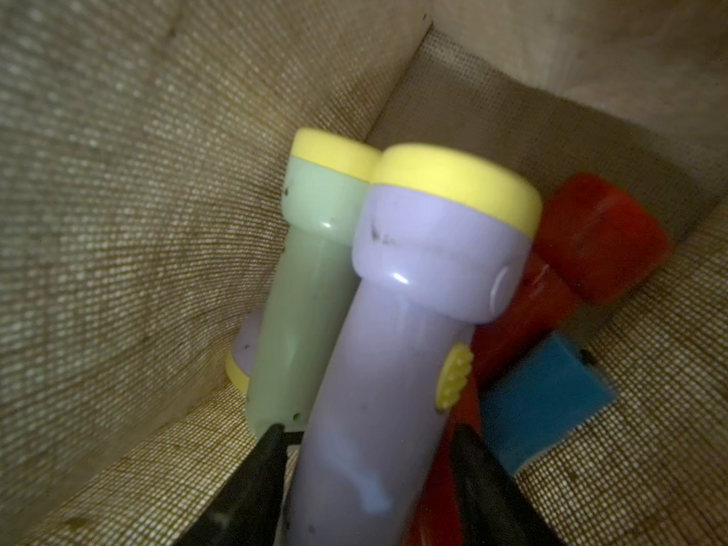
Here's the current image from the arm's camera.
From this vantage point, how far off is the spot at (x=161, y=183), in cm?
8.8cm

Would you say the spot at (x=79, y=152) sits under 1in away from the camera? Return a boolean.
False

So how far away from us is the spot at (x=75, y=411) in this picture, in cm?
10.2cm

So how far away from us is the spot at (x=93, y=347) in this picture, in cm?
9.6cm

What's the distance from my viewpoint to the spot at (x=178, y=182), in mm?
92mm

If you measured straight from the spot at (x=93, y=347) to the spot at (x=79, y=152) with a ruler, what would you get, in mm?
56mm

